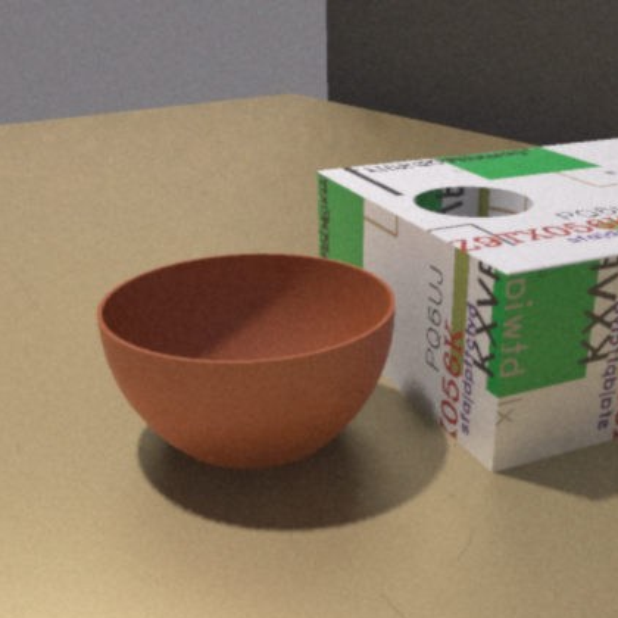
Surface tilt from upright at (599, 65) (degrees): 0 deg
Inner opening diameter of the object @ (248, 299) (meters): 0.09 meters
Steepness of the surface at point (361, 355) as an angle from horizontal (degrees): 87 deg
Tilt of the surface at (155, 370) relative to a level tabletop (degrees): 88 deg
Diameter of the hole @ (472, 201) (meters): 0.04 meters
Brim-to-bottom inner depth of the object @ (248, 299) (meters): 0.05 meters
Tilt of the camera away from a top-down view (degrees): 68 deg
